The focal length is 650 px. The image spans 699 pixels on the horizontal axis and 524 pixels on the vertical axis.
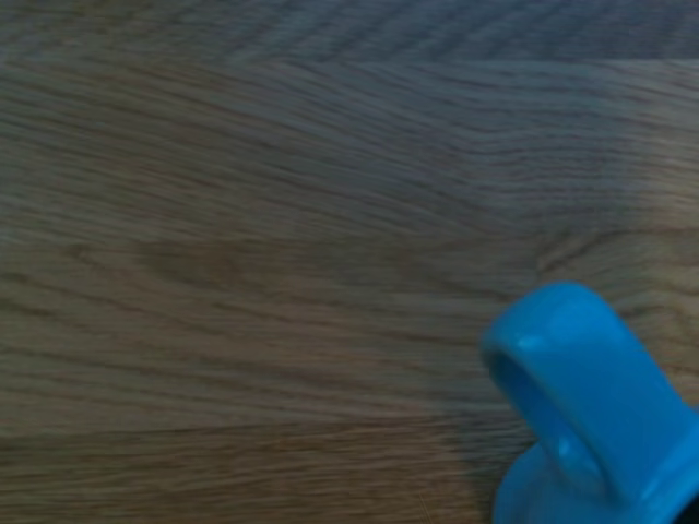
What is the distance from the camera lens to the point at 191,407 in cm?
18.3

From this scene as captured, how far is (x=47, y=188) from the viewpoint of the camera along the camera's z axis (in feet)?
0.606

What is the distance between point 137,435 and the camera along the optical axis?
0.595 feet

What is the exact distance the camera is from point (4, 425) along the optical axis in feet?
0.586

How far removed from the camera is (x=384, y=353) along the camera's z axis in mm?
188

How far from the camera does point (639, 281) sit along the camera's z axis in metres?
0.197

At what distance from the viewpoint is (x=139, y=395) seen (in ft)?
0.597

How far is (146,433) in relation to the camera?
0.596ft

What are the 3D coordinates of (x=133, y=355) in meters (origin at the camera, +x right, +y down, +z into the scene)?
(-0.062, 0.025, 0.183)

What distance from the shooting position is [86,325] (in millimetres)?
182

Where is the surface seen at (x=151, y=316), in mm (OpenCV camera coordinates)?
(-58, 14, 184)
